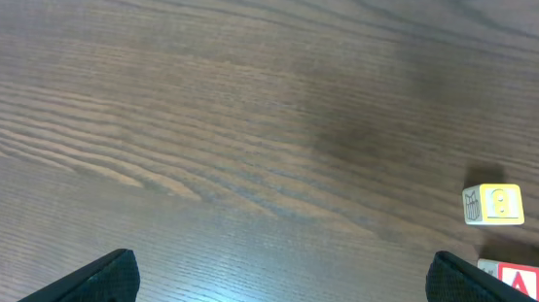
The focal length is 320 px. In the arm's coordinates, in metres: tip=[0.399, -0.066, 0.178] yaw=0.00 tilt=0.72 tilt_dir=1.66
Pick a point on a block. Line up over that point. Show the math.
Block: at (492, 199)
Going straight down, the gripper lands at: (294, 248)
Gap right in the picture ≈ 0.152 m
Gap up in the picture ≈ 0.038 m
Picture right, in the arm's axes = (cos(yaw), sin(yaw)) = (cos(0.00), sin(0.00)) = (1.000, 0.000)
Picture up, in the arm's axes = (-sin(yaw), cos(yaw)) = (0.000, 1.000)
Move = gap right * picture right + gap up * picture up = 0.152 * (1.000, 0.000) + 0.038 * (0.000, 1.000) = (0.152, 0.038) m
Goal = tip + move = (0.399, -0.066) + (0.152, 0.038) = (0.551, -0.028) m
Distance to move = sqrt(0.152^2 + 0.038^2) = 0.157 m
Lined up to begin with (within 0.02 m)? 0.157 >= 0.02, so no
